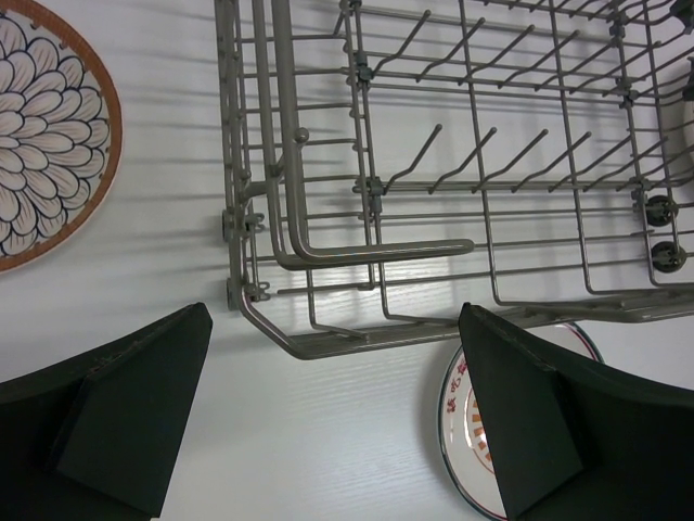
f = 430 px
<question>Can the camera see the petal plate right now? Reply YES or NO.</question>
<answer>YES</answer>
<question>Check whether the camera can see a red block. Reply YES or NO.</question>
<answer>NO</answer>
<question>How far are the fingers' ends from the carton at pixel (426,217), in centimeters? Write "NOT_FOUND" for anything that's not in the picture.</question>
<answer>NOT_FOUND</answer>
